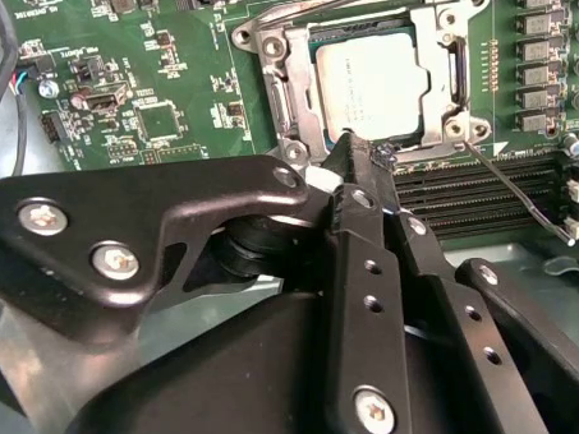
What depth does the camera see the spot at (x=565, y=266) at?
From the lens, the spot at (x=565, y=266) is about 8.9 inches away.
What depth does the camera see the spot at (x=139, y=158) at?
From the lens, the spot at (x=139, y=158) is about 9.3 inches away.
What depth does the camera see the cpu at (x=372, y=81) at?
From the lens, the cpu at (x=372, y=81) is about 8.0 inches away.
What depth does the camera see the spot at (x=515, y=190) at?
From the lens, the spot at (x=515, y=190) is about 9.0 inches away.
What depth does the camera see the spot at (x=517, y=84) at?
From the lens, the spot at (x=517, y=84) is about 8.1 inches away.
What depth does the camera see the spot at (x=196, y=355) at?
From the lens, the spot at (x=196, y=355) is about 2.8 inches away.
